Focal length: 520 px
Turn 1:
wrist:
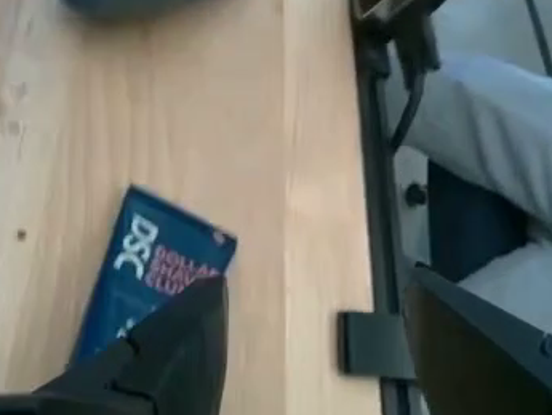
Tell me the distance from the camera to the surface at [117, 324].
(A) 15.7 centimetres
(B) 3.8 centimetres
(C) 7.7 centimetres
A

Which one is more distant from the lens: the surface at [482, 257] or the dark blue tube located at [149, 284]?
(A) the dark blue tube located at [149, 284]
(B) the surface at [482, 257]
B

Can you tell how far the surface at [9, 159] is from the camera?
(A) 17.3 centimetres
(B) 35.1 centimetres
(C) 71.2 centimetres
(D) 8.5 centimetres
A

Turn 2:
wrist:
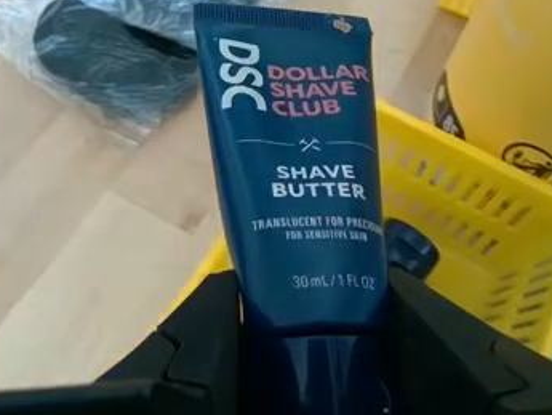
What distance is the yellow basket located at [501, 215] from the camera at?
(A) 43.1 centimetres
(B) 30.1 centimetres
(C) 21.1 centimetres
C

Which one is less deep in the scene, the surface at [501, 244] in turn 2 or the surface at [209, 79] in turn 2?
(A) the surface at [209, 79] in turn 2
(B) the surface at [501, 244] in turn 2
A

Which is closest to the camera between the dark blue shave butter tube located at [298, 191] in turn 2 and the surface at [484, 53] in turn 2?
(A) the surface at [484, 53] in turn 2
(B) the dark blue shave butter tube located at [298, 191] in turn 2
B

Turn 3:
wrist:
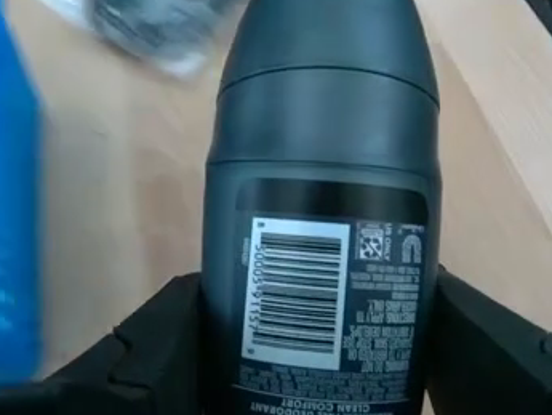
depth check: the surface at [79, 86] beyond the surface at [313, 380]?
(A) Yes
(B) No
A

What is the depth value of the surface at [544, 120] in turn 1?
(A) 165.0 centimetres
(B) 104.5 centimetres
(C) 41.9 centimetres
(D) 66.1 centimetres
D

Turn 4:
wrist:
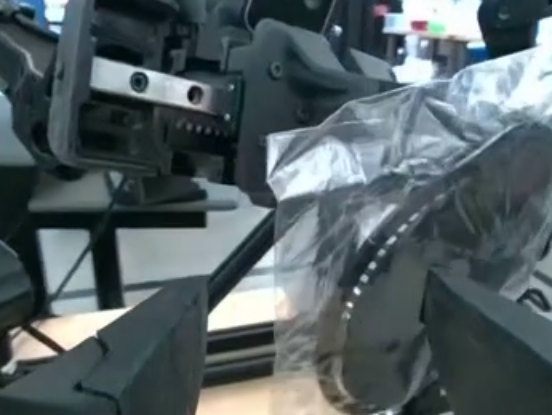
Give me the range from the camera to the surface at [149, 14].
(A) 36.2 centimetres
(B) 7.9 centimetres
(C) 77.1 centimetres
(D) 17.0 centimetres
D

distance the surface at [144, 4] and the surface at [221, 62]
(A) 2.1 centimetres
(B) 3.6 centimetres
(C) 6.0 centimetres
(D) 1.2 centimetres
B

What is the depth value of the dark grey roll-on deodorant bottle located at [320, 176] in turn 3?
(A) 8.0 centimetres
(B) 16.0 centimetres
A

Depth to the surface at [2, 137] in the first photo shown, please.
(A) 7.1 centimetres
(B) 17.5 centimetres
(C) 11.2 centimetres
B

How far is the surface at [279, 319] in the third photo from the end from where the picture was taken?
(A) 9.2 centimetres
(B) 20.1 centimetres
A

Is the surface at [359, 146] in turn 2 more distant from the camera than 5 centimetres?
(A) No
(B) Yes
B

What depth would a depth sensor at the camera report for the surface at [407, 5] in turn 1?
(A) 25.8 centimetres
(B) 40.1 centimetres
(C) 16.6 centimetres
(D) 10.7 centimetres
A

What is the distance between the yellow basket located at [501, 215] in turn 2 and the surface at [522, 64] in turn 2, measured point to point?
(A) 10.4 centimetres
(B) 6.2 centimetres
B

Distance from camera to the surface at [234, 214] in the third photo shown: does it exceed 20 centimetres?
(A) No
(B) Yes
A

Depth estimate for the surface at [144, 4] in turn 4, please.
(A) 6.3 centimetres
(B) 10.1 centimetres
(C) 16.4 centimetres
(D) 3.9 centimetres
C

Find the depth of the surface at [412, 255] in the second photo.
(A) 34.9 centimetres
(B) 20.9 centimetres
B

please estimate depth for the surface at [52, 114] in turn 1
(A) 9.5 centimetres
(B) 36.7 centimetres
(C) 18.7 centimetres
C

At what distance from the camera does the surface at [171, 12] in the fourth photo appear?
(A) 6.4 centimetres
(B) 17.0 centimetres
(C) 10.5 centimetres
B

